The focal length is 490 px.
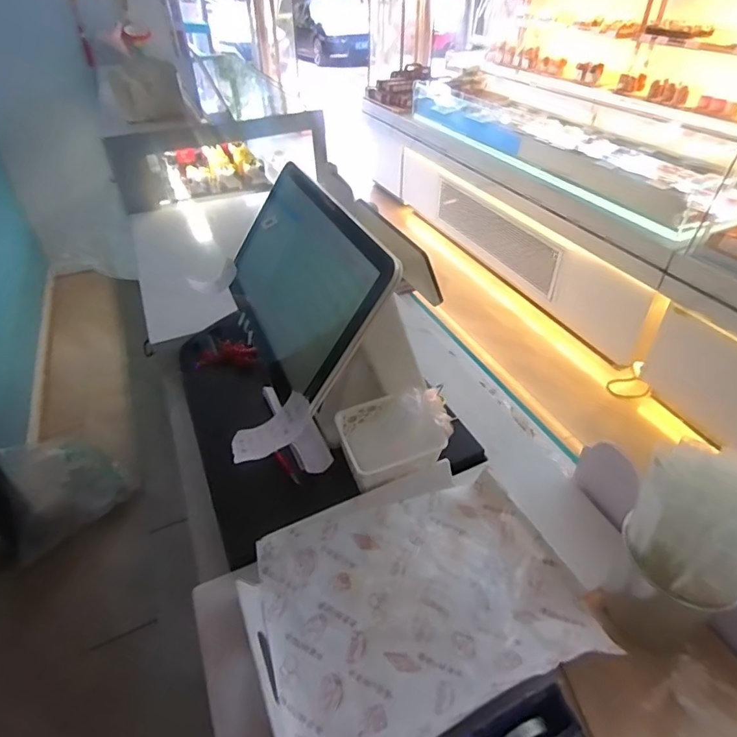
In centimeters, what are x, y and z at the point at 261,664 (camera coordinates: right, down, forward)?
(-12.0, 32.2, 58.2)

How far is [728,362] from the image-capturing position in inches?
69.79

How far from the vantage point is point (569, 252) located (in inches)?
89.49

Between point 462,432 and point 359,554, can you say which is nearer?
point 359,554

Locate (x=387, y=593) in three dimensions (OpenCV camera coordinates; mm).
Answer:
(24, 283, 667)

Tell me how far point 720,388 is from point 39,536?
240.3 cm

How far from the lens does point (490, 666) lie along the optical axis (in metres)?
0.591

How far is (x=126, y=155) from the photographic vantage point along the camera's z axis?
4.791 ft

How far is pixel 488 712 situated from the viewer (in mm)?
525

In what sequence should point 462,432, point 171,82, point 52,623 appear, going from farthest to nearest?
1. point 52,623
2. point 171,82
3. point 462,432

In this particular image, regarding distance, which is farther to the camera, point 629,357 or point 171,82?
point 629,357

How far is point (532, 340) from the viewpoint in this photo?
2.682m

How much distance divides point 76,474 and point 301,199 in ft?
4.739

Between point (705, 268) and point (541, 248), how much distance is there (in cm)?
86.5

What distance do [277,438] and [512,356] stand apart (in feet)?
7.875

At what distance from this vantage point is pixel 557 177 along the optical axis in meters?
2.253

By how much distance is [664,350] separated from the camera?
79.28 inches

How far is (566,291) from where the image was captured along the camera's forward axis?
235.4 cm

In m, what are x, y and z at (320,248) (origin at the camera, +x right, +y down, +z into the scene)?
(-0.067, -0.169, 0.649)

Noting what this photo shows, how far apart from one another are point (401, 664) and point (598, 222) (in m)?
2.043

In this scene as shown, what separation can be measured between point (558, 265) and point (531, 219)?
30.3 centimetres

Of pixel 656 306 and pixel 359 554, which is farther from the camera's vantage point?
pixel 656 306

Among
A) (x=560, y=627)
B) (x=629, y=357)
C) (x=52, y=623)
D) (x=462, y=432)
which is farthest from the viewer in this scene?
(x=629, y=357)
